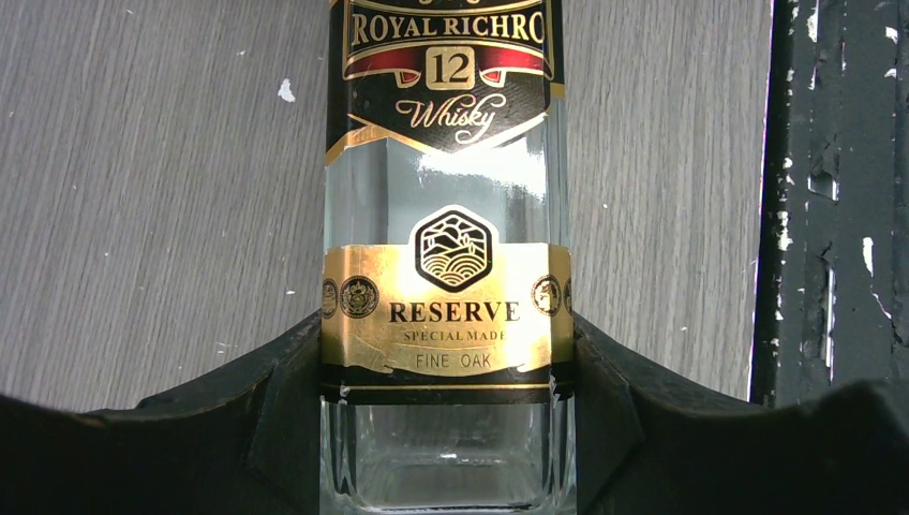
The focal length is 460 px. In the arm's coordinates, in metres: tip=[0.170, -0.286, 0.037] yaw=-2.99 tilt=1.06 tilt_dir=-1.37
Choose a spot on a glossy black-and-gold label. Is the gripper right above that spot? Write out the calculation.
Glossy black-and-gold label: at (449, 326)
Going straight down, the gripper lands at: (446, 315)
Gap right in the picture ≈ 0.005 m
Gap up in the picture ≈ -0.006 m
Picture right, in the arm's axes = (cos(yaw), sin(yaw)) = (cos(-2.99), sin(-2.99)) = (-0.989, -0.151)
Picture up, in the arm's axes = (-sin(yaw), cos(yaw)) = (0.151, -0.989)
Move = gap right × picture right + gap up × picture up = 0.005 × (-0.989, -0.151) + (-0.006) × (0.151, -0.989) = (-0.006, 0.005) m
Target = tip + move = (0.170, -0.286) + (-0.006, 0.005) = (0.164, -0.281) m
Distance to move = √((-0.006)² + 0.005²) = 0.008 m
Lined up (within 0.02 m)? 0.008 < 0.02, so yes
